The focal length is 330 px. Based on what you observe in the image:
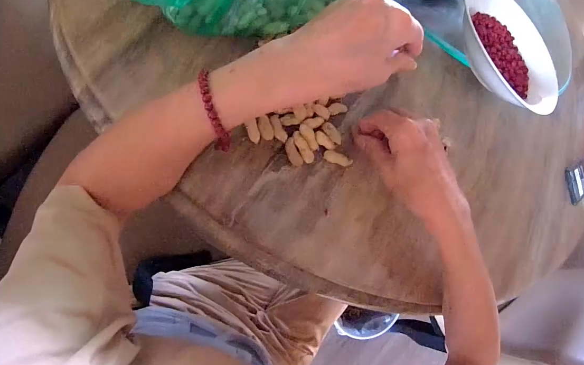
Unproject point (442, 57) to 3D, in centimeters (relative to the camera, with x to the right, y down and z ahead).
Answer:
(20.9, -17.4, 39.6)

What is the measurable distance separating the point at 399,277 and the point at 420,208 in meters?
0.100

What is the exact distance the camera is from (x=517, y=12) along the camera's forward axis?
359mm

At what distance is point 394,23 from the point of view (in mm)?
192

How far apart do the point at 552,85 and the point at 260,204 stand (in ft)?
1.445

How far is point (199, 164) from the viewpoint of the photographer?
0.287 metres

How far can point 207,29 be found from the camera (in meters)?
0.259

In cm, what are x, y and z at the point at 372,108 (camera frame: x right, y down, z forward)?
(8.8, -8.1, 34.1)

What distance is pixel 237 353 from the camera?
350 millimetres

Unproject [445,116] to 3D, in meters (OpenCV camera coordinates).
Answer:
(0.198, -0.083, 0.379)

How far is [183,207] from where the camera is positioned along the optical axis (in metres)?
0.296

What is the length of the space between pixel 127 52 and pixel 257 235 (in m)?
0.218

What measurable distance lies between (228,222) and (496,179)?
0.357 m

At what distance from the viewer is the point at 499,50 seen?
0.354 m

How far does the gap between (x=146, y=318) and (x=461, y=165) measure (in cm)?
44.0

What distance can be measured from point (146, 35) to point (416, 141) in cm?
27.9

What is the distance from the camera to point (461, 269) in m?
0.266

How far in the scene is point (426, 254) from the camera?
0.332 metres
